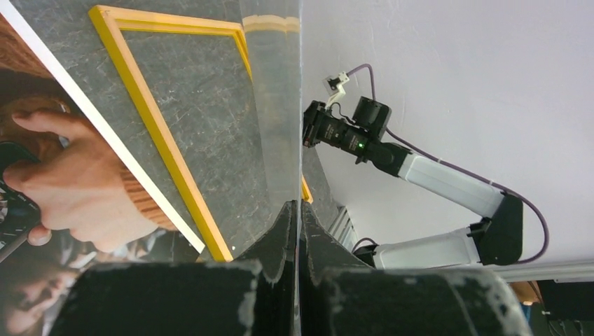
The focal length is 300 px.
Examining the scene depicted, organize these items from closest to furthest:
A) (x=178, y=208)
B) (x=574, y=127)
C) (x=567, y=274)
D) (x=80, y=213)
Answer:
(x=80, y=213), (x=178, y=208), (x=574, y=127), (x=567, y=274)

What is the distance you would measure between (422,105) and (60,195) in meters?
0.783

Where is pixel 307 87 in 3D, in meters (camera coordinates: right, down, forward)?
(0.014, -0.241, 0.895)

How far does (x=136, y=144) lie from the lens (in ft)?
1.259

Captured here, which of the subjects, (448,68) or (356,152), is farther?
(448,68)

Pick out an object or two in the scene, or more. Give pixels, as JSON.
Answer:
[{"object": "clear sheet", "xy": [277, 105]}]

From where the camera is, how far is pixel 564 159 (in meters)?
0.730

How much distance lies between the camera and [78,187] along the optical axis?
30.3cm

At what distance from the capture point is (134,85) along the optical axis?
39.0 centimetres

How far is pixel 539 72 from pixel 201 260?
2.699 feet

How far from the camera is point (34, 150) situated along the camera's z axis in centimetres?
27.8

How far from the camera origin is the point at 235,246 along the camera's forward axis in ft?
1.633

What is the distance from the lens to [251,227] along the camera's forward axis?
546 millimetres

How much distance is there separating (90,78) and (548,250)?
1.075 metres

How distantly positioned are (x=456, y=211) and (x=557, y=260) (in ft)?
0.942

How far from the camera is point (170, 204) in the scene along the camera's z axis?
0.405 metres

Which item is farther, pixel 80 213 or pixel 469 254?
pixel 469 254

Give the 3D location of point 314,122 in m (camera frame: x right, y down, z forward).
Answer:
(0.026, -0.098, 0.629)
